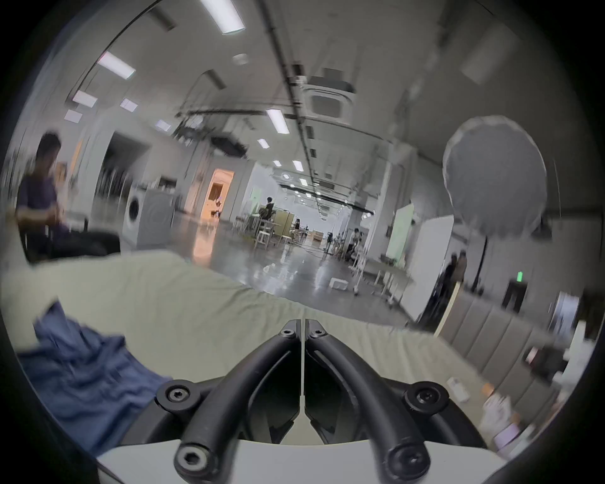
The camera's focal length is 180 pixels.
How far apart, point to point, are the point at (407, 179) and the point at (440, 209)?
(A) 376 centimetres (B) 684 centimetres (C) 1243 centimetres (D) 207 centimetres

D

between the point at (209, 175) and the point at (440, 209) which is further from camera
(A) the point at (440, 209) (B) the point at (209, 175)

B

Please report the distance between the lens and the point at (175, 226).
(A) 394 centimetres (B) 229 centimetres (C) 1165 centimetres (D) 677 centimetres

A

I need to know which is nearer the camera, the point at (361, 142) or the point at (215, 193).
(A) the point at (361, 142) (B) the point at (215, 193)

A

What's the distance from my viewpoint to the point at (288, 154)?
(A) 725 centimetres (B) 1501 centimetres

A

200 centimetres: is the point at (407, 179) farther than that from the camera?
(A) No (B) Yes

B

